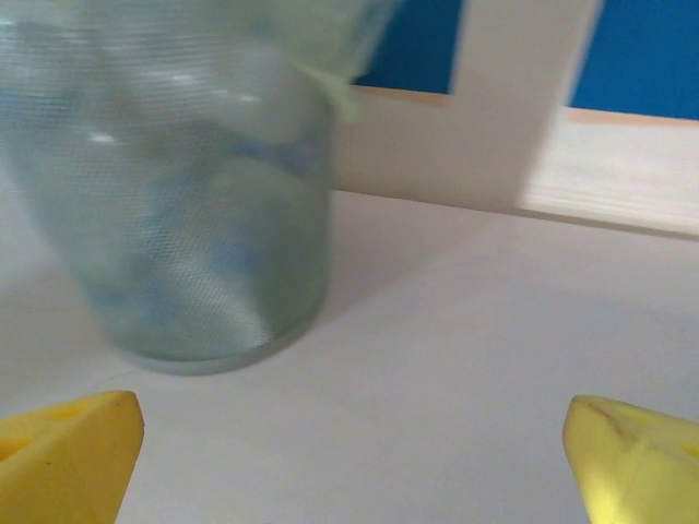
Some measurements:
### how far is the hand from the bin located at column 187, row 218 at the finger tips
It's 217 millimeters.

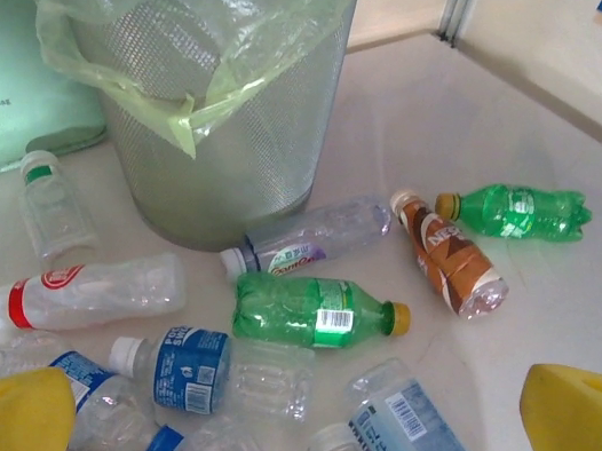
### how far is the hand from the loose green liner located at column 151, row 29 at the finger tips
It's 240 millimeters.

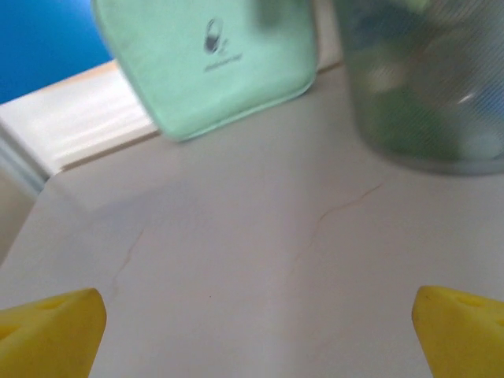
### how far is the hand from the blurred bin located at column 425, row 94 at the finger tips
It's 235 millimeters.

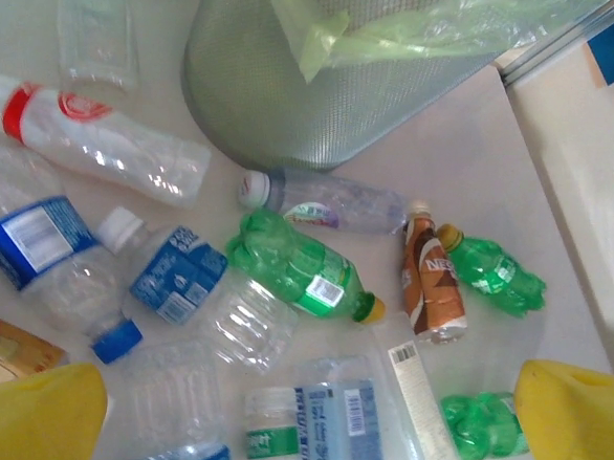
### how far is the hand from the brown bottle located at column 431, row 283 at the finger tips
It's 353 millimeters.

